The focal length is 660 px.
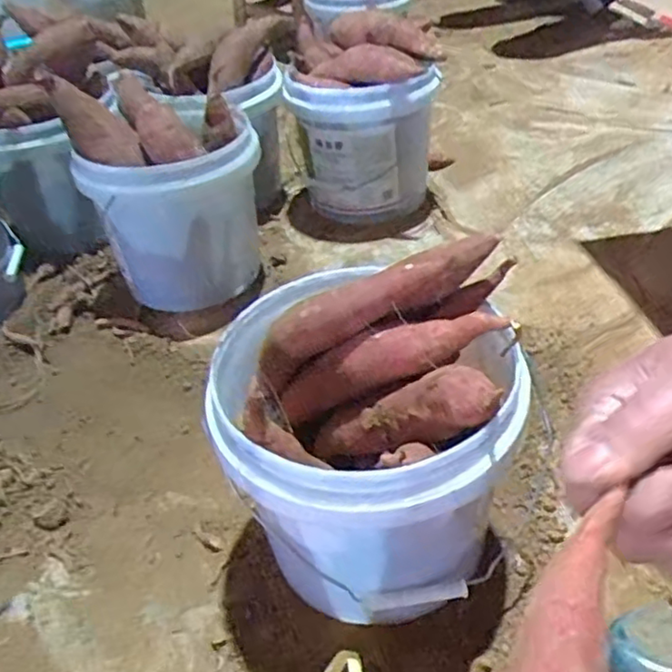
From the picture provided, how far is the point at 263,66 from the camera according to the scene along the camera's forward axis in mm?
1040

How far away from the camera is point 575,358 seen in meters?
0.700

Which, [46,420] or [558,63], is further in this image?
[558,63]

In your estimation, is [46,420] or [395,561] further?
[46,420]

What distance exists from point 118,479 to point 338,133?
1.718ft

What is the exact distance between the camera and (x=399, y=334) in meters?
0.422

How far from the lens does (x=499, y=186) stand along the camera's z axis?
1.039 metres

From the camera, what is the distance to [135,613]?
52.0cm

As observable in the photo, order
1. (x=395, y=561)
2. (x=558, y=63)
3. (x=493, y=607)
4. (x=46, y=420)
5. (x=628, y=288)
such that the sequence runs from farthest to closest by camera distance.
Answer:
1. (x=558, y=63)
2. (x=628, y=288)
3. (x=46, y=420)
4. (x=493, y=607)
5. (x=395, y=561)

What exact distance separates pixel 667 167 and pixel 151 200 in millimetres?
820

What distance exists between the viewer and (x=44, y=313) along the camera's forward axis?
2.764ft

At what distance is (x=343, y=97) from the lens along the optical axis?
84.6 cm

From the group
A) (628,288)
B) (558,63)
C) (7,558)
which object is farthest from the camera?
(558,63)

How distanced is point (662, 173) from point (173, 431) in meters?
0.857

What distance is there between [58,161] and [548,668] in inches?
34.69

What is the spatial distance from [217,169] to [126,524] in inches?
14.90

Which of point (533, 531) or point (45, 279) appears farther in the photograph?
point (45, 279)

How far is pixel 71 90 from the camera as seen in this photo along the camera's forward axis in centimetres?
73.1

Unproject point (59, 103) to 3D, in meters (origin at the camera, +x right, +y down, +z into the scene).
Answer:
(-0.313, -0.262, 0.744)

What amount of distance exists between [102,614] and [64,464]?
17.6 cm

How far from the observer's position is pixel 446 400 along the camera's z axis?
1.244 ft

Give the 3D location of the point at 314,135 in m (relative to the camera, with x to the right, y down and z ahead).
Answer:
(-0.029, -0.274, 0.902)

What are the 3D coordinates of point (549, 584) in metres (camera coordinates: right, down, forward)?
(0.067, 0.078, 0.207)
